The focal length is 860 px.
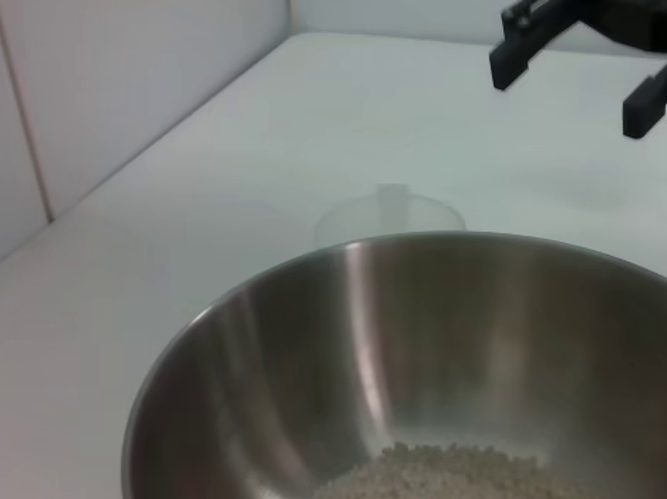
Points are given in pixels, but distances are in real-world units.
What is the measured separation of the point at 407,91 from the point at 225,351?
44.2 cm

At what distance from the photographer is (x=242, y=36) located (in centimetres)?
79.6

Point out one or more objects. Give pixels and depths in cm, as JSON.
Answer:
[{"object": "grain cup", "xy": [388, 213], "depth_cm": 57.7}]

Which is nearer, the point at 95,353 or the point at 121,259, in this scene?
the point at 95,353

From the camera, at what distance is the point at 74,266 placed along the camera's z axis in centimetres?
53.9

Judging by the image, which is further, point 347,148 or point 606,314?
point 347,148

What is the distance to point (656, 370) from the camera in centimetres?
35.6

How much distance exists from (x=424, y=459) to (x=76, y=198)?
1.106 ft

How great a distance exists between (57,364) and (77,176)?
183mm

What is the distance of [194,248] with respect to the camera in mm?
552

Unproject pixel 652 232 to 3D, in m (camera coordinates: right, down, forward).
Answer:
(0.198, -0.010, 0.541)

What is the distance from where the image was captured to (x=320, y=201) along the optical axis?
596 millimetres

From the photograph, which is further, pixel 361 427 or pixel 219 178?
pixel 219 178

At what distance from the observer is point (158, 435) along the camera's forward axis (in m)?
0.317

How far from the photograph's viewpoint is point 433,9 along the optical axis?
32.85 inches

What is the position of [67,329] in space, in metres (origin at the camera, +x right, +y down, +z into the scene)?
(-0.148, 0.045, 0.486)

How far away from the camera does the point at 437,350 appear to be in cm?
40.1

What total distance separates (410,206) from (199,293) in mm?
159
